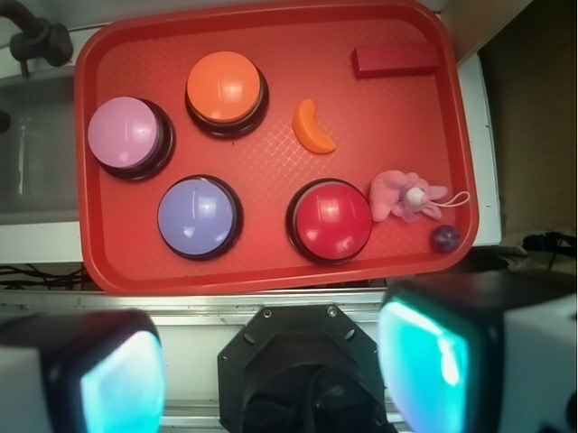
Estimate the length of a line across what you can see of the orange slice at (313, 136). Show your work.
Physical size ≈ 5.5 cm
Edge pixels: (298, 106), (323, 154)
Size in pixels = sqrt((323 - 298)^2 + (154 - 106)^2) = 54 px
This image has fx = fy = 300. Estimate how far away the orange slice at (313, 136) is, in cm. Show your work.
Depth = focal length * physical size / size in pixels = 300 * 5.5 / 54 = 30.6 cm
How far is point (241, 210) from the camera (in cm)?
30.6
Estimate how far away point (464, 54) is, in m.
0.297
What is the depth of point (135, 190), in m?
0.314
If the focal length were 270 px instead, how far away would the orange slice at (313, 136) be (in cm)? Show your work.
Depth = focal length * physical size / size in pixels = 270 * 5.5 / 54 = 27.5 cm
